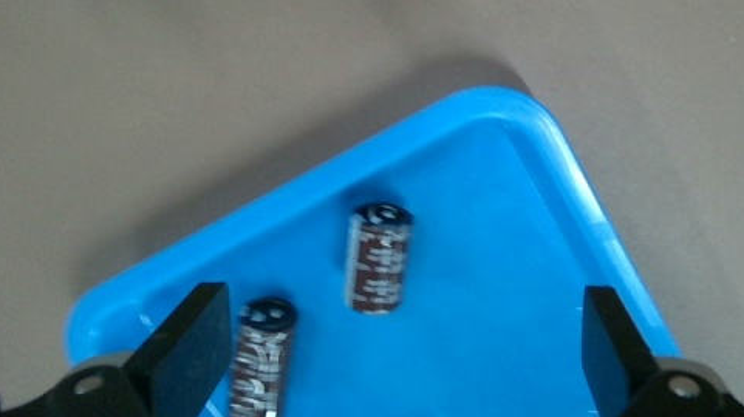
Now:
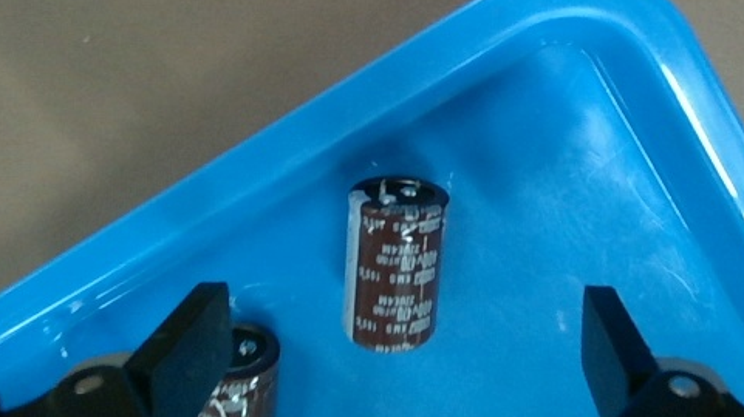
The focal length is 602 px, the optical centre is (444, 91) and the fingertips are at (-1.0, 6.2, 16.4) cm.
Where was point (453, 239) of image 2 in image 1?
[415, 244]
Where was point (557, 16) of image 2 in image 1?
[481, 116]
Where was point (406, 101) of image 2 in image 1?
[386, 163]
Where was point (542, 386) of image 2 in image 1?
[475, 338]
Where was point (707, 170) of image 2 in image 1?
[571, 212]
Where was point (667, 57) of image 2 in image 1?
[547, 146]
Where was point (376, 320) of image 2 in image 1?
[365, 295]
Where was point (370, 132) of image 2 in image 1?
[366, 180]
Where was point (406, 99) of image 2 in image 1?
[386, 162]
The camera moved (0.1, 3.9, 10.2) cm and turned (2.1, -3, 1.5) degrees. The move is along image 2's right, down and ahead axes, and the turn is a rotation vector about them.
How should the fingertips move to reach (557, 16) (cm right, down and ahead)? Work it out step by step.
In image 1: (481, 116)
Lens distortion: small
Corrected for the turn = (481, 116) rotated by (-2.1, 3, -1.5) degrees = (514, 137)
Shift in y = 137 - 16 = 121 px
Pixels from centre = 137 - 91 = 46 px
Depth = (focal length · move down - pixels from centre · move ahead) / shift = (602 · 3.9 - 46 · 10.2) / 121 = (2347.8 - 469.2) / 121 = 1878.6 / 121 = 15.5 cm
Right of the camera = (x - centre x) · depth / focal length = (557 - 444) · 15.5 / 602 = 2.9 cm
Down from the camera = (y - centre y) · depth / focal length = (16 - 91) · 15.5 / 602 = -1.9 cm
Offset = (right, down, depth) - fingertips = (2.9, -1.9, 15.5) - (-1.0, 6.2, 16.4) = (3.9, -8.1, -0.9) cm
Would the fingertips close on that exact spot? no
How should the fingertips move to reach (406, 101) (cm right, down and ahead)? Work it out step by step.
In image 1: (386, 163)
Lens distortion: small
Corrected for the turn = (386, 163) rotated by (-2.1, 3, -1.5) degrees = (420, 186)
Shift in y = 186 - 101 = 85 px
Pixels from centre = 186 - 91 = 95 px
Depth = (focal length · move down - pixels from centre · move ahead) / shift = (602 · 3.9 - 95 · 10.2) / 85 = (2347.8 - 969) / 85 = 1378.8 / 85 = 16.2 cm
Right of the camera = (x - centre x) · depth / focal length = (406 - 444) · 16.2 / 602 = -1.0 cm
Down from the camera = (y - centre y) · depth / focal length = (101 - 91) · 16.2 / 602 = 0.3 cm
Offset = (right, down, depth) - fingertips = (-1.0, 0.3, 16.2) - (-1.0, 6.2, 16.4) = (0.0, -5.9, -0.2) cm
Would the fingertips close on that exact spot? no
